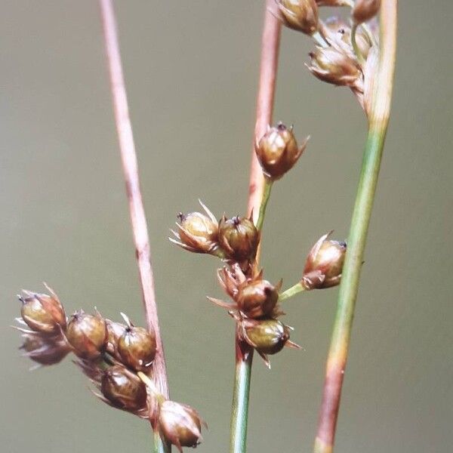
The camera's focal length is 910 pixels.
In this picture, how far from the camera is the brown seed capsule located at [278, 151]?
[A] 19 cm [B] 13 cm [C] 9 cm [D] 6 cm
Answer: D
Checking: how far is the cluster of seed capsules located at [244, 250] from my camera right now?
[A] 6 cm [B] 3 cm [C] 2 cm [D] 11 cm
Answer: A
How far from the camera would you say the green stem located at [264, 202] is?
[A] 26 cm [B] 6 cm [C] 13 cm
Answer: B
